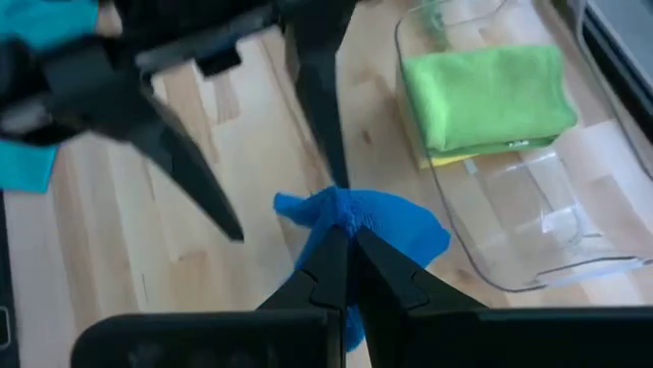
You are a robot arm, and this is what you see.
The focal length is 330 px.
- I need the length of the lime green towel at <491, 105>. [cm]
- 14.5 cm
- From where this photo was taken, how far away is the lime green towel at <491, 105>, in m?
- 0.322 m
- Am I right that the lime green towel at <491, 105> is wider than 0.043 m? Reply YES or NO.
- YES
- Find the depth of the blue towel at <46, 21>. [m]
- 0.460 m
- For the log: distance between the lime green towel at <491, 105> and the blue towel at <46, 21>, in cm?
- 58.7 cm
